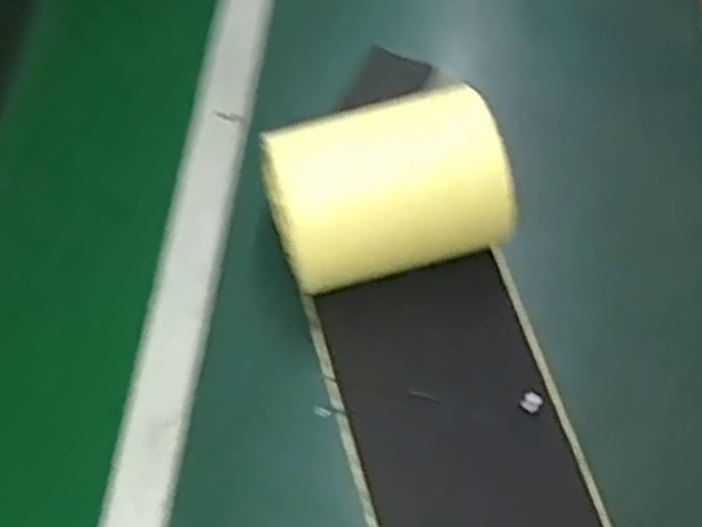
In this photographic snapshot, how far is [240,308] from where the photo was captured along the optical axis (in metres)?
0.730

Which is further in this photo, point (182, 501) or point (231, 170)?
point (231, 170)

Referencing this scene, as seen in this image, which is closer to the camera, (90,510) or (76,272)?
(90,510)

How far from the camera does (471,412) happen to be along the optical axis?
674 millimetres

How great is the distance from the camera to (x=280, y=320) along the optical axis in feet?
2.390

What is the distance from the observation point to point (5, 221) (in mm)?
755

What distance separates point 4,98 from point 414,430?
0.429m

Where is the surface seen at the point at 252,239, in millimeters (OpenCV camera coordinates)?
(-78, -19, 754)

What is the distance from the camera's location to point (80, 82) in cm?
84.4

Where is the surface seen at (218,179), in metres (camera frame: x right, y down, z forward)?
(-0.108, -0.068, 0.774)

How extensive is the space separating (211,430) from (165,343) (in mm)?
77

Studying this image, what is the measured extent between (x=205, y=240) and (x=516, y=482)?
303mm

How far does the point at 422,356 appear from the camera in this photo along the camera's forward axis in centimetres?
68.7

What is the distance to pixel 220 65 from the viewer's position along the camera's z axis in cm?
82.3

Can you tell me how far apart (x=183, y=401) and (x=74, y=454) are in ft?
0.338

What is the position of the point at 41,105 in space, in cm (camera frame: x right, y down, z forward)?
(-26.1, -13.3, 81.3)

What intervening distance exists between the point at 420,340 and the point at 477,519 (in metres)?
0.135

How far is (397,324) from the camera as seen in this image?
0.696 metres

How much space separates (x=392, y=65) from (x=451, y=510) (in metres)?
0.377

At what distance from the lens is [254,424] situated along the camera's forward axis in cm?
69.4

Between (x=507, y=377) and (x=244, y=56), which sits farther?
(x=244, y=56)
